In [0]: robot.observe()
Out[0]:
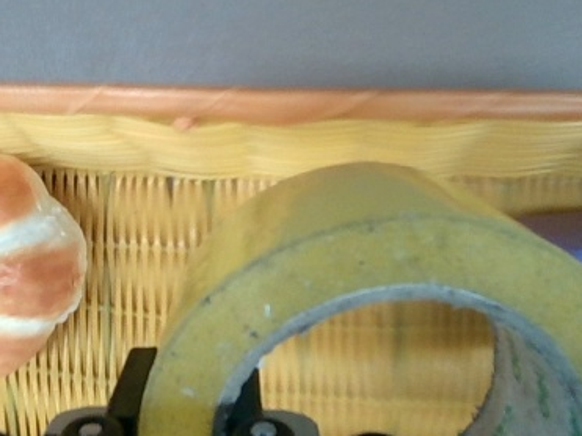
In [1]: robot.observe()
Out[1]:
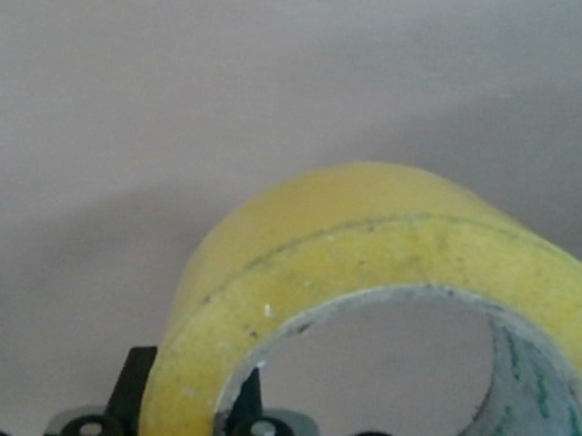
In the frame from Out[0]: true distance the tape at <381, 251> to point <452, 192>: 1.4 inches.
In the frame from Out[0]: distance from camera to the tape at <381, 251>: 4.7 inches.
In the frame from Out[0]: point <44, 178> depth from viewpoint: 10.6 inches.
